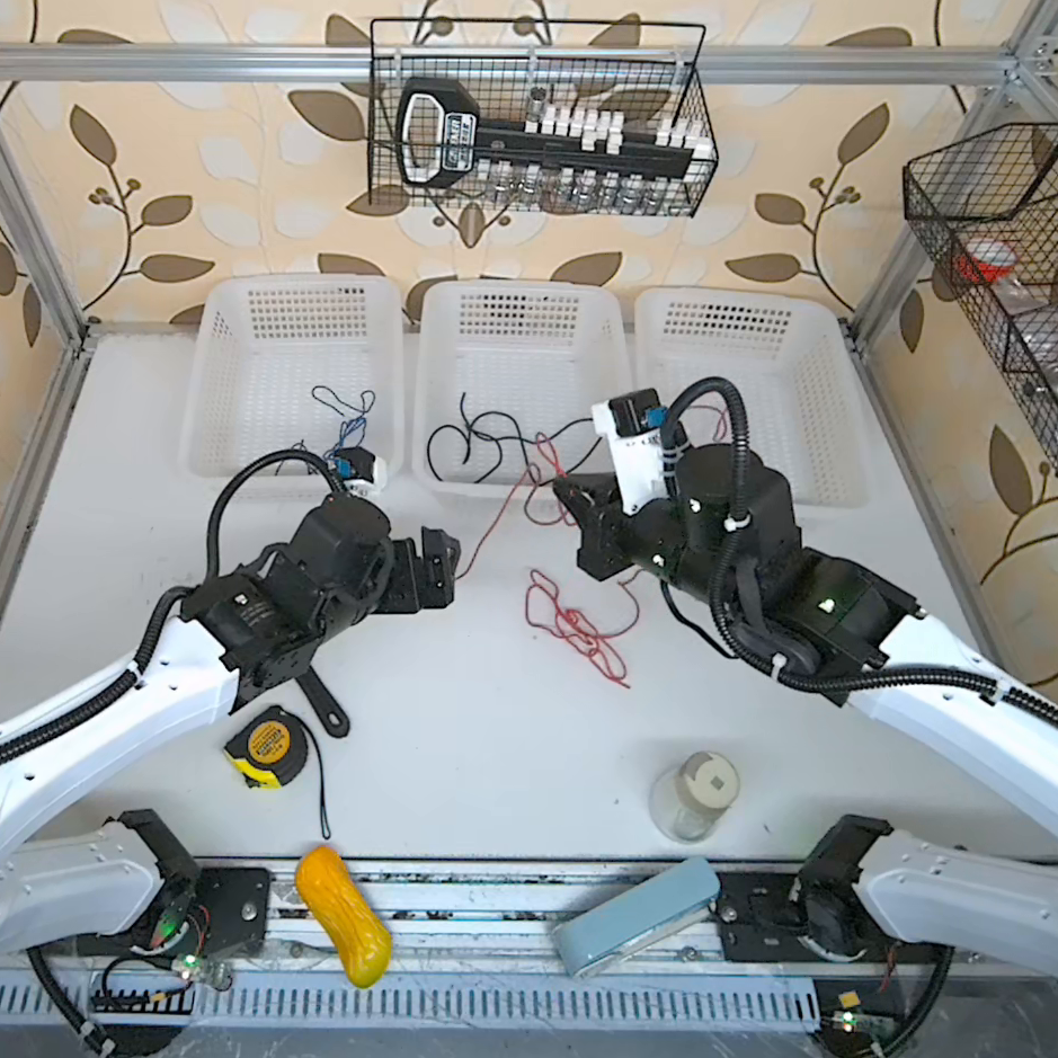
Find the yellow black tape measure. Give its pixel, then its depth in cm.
(267, 752), 81.8 cm
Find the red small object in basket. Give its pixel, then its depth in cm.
(989, 272), 82.2 cm
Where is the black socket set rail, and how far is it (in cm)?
(442, 131), 84.8 cm
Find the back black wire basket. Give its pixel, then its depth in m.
(468, 115), 0.833 m
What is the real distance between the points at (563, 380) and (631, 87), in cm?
39.7
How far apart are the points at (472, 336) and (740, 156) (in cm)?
41.3
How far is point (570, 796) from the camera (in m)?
0.819
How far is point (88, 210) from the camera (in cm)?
111.1
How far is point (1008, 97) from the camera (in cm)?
93.2
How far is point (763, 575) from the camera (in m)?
0.538
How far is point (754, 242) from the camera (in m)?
1.129
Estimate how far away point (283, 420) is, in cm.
112.7
